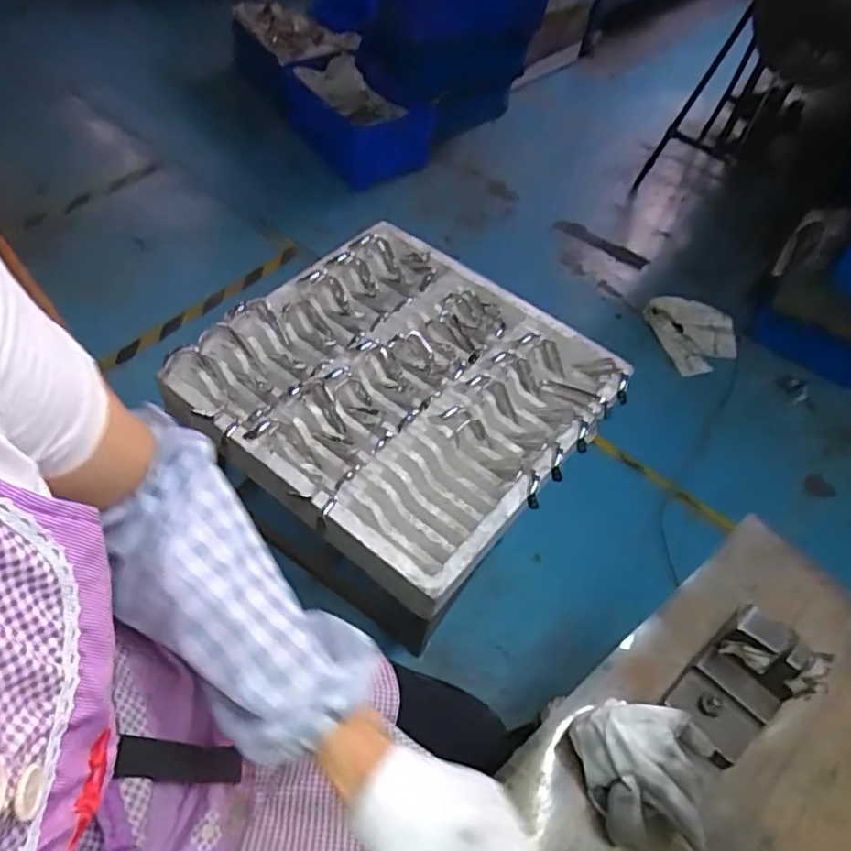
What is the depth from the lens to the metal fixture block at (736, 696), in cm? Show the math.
Edge pixels: (712, 761), (832, 655)
True span across the view ~ 12.2 cm
Span in the image = sqrt((832 - 712)**2 + (761 - 655)**2) = 160 px
Focal length ~ 630 px
Depth = focal length * true span / span in the image = 630 * 12.2 / 160 = 48.0 cm
